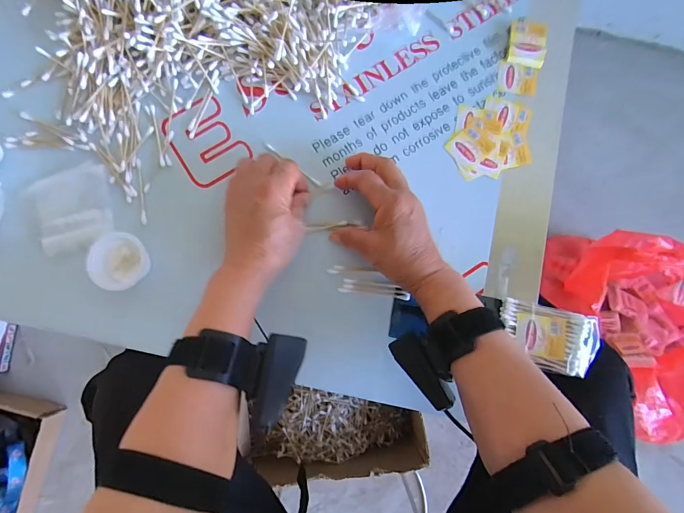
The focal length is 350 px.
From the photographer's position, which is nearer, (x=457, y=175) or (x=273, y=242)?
(x=273, y=242)

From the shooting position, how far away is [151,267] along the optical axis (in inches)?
14.35

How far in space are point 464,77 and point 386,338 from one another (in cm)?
30.4

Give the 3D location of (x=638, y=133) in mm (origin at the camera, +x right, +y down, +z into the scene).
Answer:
(738, -307, 874)

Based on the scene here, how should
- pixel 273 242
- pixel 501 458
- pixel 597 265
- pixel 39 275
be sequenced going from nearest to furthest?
pixel 501 458, pixel 273 242, pixel 39 275, pixel 597 265

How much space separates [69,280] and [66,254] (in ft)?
0.09

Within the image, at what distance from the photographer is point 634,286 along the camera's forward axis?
2.434 feet

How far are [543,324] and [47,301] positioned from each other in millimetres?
486

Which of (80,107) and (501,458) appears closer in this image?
(501,458)

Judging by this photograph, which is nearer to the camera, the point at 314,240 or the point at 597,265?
the point at 314,240

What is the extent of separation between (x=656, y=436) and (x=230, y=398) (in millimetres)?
687

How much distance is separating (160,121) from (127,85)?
0.160 feet

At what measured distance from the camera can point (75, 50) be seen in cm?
36.5

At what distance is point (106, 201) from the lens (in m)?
0.36

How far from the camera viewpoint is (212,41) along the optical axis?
0.37 metres

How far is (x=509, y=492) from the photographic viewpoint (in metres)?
0.31

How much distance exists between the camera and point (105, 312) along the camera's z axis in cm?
34.7

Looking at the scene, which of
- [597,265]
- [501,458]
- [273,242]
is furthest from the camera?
[597,265]

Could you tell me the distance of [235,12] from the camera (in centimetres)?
36.4

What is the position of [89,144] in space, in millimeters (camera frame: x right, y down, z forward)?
(-264, -117, 367)

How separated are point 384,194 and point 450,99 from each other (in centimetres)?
16.7

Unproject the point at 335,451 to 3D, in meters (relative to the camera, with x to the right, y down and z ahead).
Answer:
(-0.013, 0.376, 0.679)

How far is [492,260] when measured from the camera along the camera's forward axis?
1.225 feet
